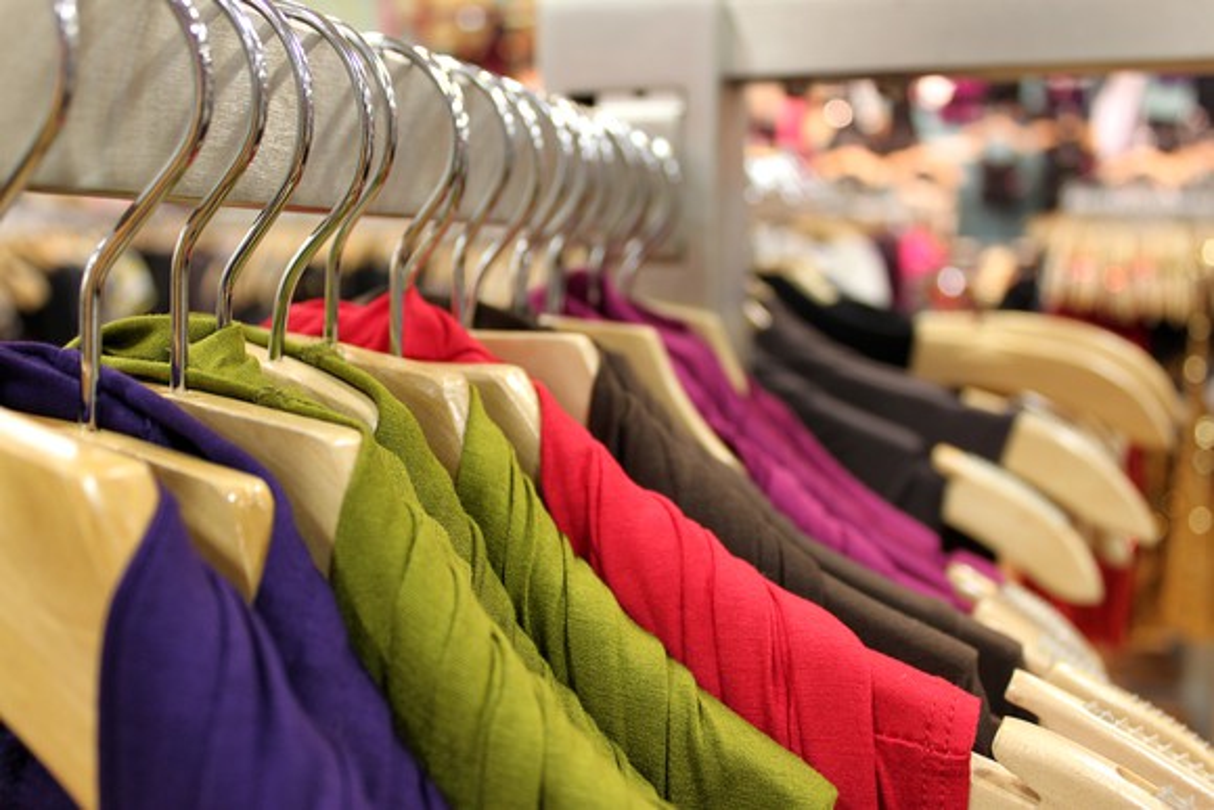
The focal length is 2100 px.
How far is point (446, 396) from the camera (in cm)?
67.3
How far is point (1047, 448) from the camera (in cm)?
102.8
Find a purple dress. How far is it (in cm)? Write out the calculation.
Pixel: (788, 459)
Edges: (574, 275), (955, 597)
Span in pixels = √((955 - 574)² + (597 - 275)²) = 499 px
Actual span ≈ 21.7 cm
Depth = focal length · actual span / span in pixels = 2100 · 21.7 / 499 = 91.3 cm
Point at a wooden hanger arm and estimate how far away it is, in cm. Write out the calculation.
Pixel: (1039, 373)
Edges: (915, 331), (1173, 419)
Span in pixels = √((1173 - 915)² + (419 - 331)²) = 273 px
Actual span ≈ 15.5 cm
Depth = focal length · actual span / span in pixels = 2100 · 15.5 / 273 = 119.2 cm
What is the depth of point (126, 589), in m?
0.54
